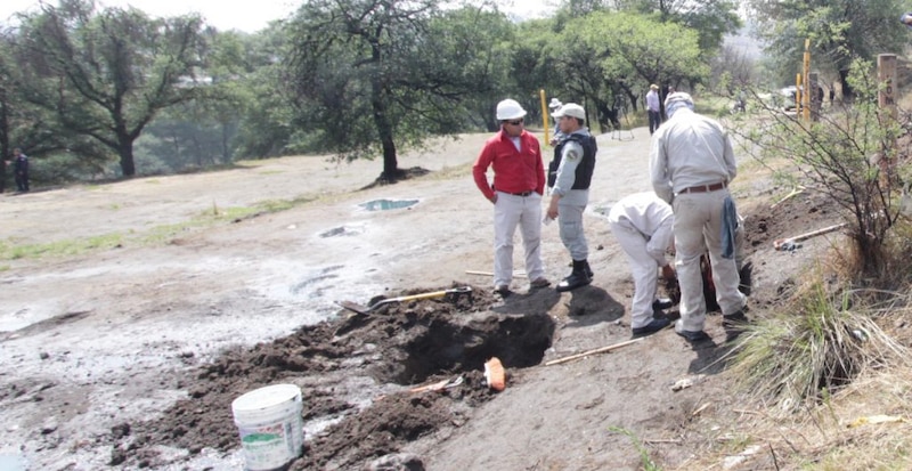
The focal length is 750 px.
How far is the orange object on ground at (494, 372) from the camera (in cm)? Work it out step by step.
Endpoints: (494, 357), (495, 390)
True span ≈ 25.1 cm
Apparent span = √((495 − 494)² + (390 − 357)²) = 33 px
Distance = focal length × true span ÷ apparent span = 750 × 25.1 ÷ 33 = 570.5 cm
